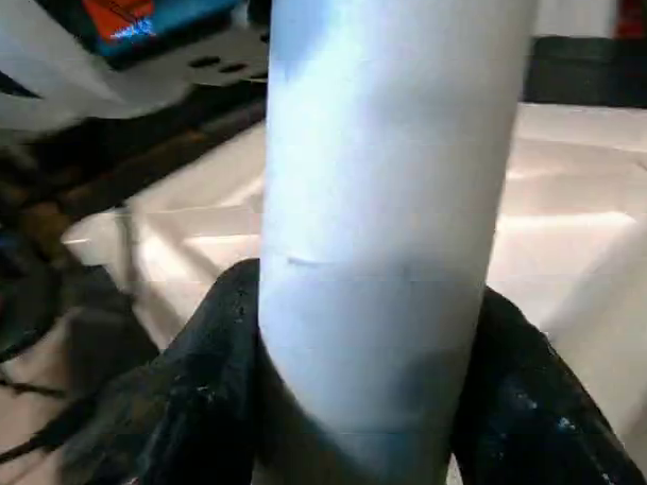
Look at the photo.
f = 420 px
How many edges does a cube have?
Twelve edges

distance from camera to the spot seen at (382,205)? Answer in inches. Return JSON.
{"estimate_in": 2.4}

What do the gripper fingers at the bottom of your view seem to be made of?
They look like they are made of a shiny, dark plastic or rubber.

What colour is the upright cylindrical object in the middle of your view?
It is white, with a bluish tint in places.

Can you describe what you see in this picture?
A thick, pale cylinder stands upright close to the camera between two dark gripper fingers, with a blurry, cluttered background of pale and dark shapes behind it.

